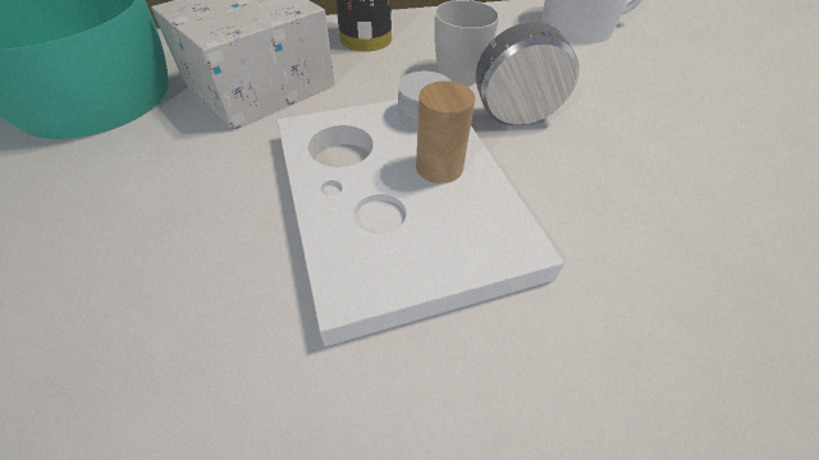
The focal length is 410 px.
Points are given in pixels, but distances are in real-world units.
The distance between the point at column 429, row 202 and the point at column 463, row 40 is 185 mm.
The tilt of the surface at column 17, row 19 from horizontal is 86 degrees.
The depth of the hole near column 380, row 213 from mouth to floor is 7 mm.
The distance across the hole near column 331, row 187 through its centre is 16 mm.
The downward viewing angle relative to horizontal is 51 degrees.
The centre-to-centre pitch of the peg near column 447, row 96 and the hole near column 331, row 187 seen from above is 85 mm.
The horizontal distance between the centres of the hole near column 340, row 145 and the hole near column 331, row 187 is 49 mm.
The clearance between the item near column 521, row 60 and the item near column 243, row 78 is 142 mm.
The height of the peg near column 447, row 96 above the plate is 63 mm.
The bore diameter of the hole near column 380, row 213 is 37 mm.
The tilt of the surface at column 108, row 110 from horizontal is 77 degrees.
